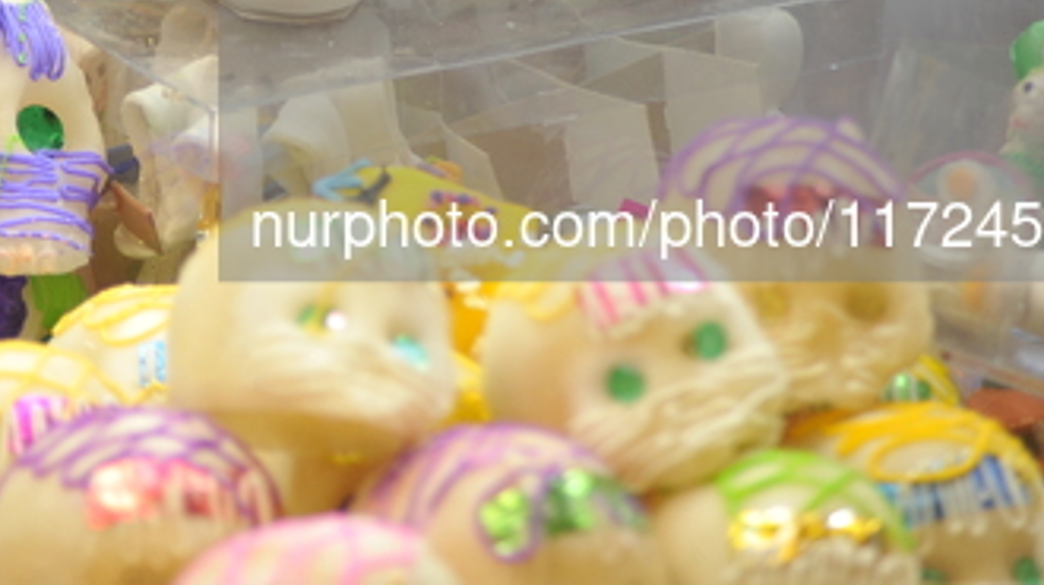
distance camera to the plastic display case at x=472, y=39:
853 millimetres.
